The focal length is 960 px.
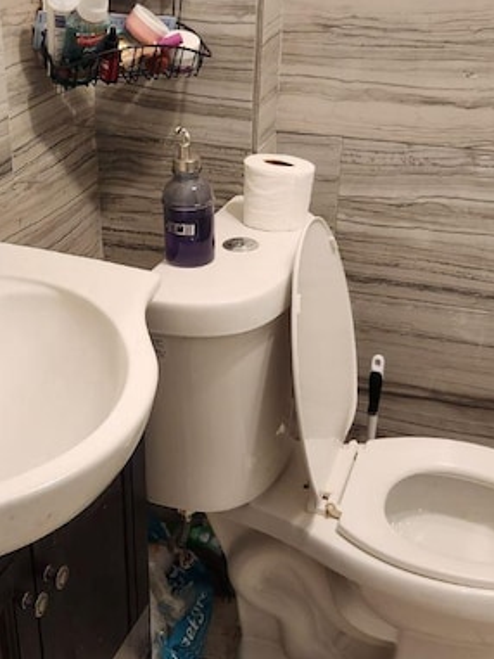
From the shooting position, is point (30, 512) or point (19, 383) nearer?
point (30, 512)

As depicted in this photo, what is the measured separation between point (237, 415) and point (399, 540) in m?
0.33

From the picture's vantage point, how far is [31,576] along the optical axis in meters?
1.15

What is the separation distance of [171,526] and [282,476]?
44 centimetres

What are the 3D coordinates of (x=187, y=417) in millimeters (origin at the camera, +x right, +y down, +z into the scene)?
(-95, 138, 1509)

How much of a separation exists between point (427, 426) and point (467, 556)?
0.36m

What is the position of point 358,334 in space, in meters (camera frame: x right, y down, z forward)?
(0.22, 0.01, 1.98)

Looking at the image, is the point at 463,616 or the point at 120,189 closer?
the point at 463,616

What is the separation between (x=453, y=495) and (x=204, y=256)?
661 mm

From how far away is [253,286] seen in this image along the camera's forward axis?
1443mm

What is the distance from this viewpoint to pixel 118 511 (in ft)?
4.45

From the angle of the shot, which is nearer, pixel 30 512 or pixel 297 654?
pixel 30 512

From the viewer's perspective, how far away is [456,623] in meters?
1.52

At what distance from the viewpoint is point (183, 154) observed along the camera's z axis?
1.49m

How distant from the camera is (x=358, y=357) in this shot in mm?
2010

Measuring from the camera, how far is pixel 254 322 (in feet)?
4.70

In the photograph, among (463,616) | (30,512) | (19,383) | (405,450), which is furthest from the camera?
(405,450)

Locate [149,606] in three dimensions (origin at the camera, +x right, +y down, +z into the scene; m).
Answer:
(-0.16, 0.45, 1.58)

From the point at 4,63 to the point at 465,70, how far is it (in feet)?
2.60

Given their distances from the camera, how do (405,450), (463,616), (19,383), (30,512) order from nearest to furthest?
(30,512), (19,383), (463,616), (405,450)

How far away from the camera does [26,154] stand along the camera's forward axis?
1595 mm

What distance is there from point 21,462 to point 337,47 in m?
1.02

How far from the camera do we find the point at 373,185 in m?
1.85
